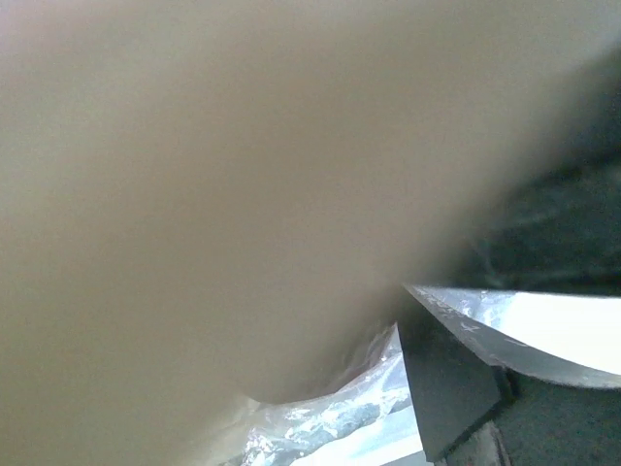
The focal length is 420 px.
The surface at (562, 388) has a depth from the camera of 5.8 cm.
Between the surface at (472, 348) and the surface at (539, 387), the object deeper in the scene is the surface at (472, 348).
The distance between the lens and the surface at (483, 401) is 7.6 cm.
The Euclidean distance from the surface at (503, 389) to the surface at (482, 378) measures 0.8 cm.
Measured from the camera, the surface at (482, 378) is 7.7 cm away.
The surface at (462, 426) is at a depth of 8.6 cm.
